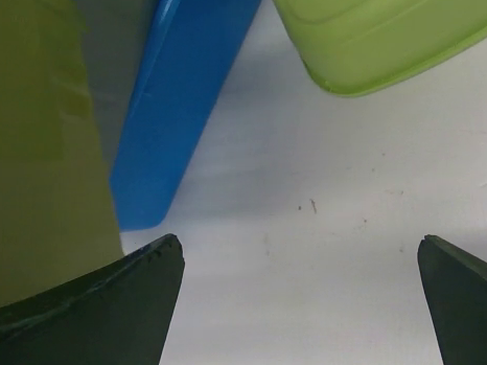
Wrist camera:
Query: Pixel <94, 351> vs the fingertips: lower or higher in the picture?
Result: lower
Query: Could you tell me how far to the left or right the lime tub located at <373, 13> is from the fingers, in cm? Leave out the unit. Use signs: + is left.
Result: -5.3
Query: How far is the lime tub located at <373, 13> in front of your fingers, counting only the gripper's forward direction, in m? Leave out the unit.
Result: 0.223
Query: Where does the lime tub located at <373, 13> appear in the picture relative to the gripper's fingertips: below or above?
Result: above
